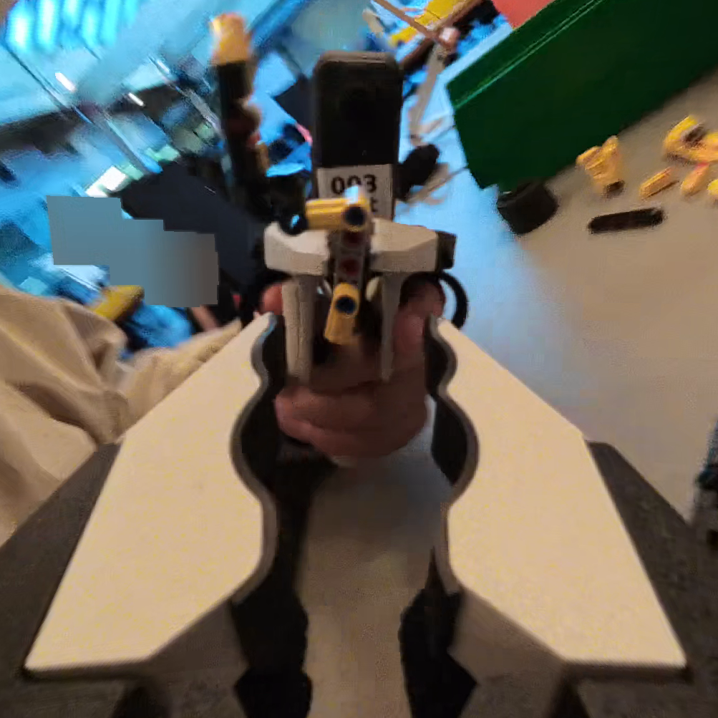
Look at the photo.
Camera-to-assembly near <345, 270> range?
~156 millimetres
camera to the black tyre near <527, 207> distance pls
~464 millimetres
Determine whether the surface at <219, 520> is positioned at a distance of less than 180 millimetres from the camera. Yes or no?
Yes
How much distance separates the camera from the green box near <628, 54>?
~478 millimetres
Has the surface at <416, 486> got more than 400 millimetres of space between it and the camera? Yes or no?
No
Find the distance between the surface at <495, 631> and the camera.
~66 millimetres
Depth-wise, the surface at <83, 536> or the surface at <97, 424>: which comes first?
The surface at <83, 536>
what depth is the surface at <447, 517> at
~79 millimetres
